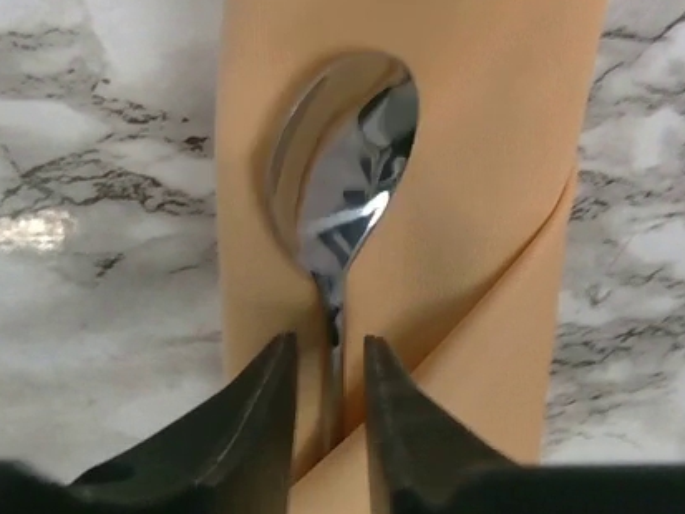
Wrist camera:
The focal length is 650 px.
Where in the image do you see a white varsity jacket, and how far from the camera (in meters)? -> There isn't a white varsity jacket in this view.
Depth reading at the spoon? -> about 0.136 m
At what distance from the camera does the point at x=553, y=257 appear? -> about 0.167 m
